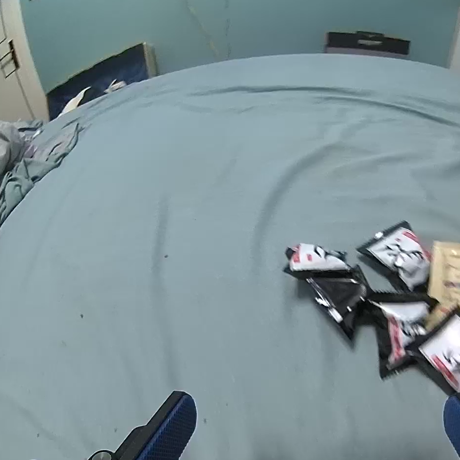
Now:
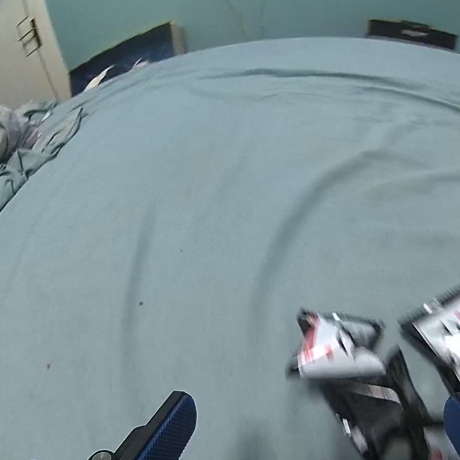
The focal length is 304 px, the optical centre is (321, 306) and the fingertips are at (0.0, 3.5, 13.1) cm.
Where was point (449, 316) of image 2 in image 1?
[391, 241]
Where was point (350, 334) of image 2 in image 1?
[323, 248]
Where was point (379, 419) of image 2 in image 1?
[348, 298]
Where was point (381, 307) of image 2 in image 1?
[344, 242]
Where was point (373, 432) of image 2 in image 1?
[344, 307]
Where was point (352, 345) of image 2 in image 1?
[324, 253]
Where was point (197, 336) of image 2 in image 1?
[213, 272]
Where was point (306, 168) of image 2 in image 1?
[282, 160]
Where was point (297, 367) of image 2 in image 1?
[288, 268]
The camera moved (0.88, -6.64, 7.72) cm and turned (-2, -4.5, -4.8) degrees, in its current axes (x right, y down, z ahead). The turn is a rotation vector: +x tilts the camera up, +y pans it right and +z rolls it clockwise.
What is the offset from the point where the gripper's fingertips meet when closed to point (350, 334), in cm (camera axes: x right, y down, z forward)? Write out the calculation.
In image 1: (323, 248)
Lens distortion: small
Corrected for the turn = (323, 248) rotated by (2, 4.5, 4.8) degrees = (352, 238)
Shift in y = 238 − 334 = -96 px
Pixels from centre = 238 − 306 = -68 px
Depth = (focal length × move down − pixels from centre × move ahead) / shift = (304 × (-6.64) − (-68) × 7.72) / (-96) = (-2018.56 − (-524.96)) / (-96) = -1493.6 / (-96) = 15.6 cm
Right of the camera = (x − centre x) × depth / focal length = (350 − 321) × 15.6 / 304 = 1.5 cm
Down from the camera = (y − centre y) × depth / focal length = (334 − 306) × 15.6 / 304 = 1.4 cm
From the fingertips = (right, down, depth) − fingertips = (1.5, 1.4, 15.6) − (0.0, 3.5, 13.1) = (1.5, -2.1, 2.5) cm
Between the fingers? no
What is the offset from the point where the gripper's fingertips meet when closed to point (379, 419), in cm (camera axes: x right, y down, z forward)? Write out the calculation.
In image 1: (348, 298)
Lens distortion: small
Corrected for the turn = (348, 298) rotated by (2, 4.5, 4.8) degrees = (373, 291)
Shift in y = 291 − 419 = -128 px
Pixels from centre = 291 − 306 = -15 px
Depth = (focal length × move down − pixels from centre × move ahead) / shift = (304 × (-6.64) − (-15) × 7.72) / (-128) = (-2018.56 − (-115.8)) / (-128) = -1902.76 / (-128) = 14.9 cm
Right of the camera ≈ 3.0 cm
Down from the camera ≈ 5.8 cm
From the fingertips = (right, down, depth) − fingertips = (3.0, 5.8, 14.9) − (0.0, 3.5, 13.1) = (3.0, 2.3, 1.8) cm
Between the fingers? no
